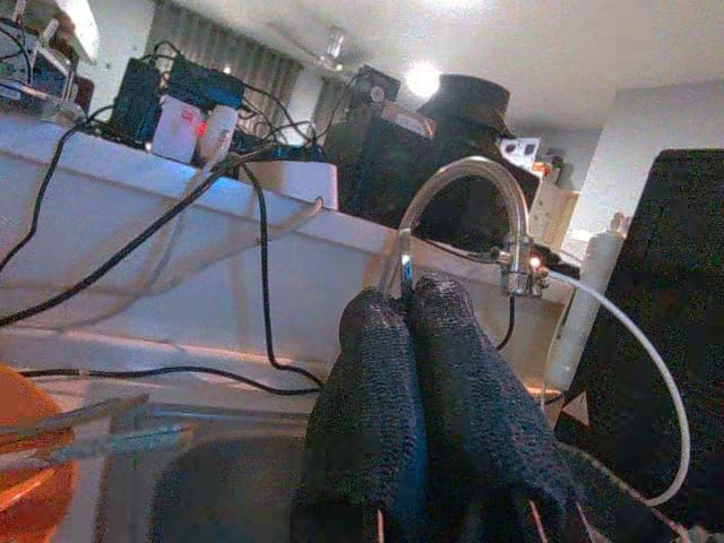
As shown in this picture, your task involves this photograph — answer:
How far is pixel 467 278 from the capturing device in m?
0.62

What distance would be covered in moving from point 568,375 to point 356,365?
24.90 inches

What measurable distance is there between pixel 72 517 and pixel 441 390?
330 millimetres

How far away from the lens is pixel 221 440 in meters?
0.43

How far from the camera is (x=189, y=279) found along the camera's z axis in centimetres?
47.2

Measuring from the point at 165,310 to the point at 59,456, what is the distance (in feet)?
0.78

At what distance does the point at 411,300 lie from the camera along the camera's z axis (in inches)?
3.66

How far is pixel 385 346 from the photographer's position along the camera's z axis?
71 mm

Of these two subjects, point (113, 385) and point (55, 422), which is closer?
point (55, 422)

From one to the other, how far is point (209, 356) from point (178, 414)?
0.279 feet

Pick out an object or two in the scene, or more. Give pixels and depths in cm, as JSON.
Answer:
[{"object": "thin handle", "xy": [405, 269], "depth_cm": 10.8}]

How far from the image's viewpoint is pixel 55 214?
15.85 inches

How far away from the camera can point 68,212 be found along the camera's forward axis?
1.333 ft

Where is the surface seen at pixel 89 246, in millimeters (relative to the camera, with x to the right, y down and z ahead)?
(-253, -27, 419)

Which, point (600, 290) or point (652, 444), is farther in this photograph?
point (600, 290)

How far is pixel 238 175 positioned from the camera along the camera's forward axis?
1.556 ft

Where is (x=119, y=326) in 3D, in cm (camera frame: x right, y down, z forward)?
(-24.8, 5.1, 46.0)

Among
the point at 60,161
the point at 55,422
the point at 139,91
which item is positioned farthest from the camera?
the point at 139,91
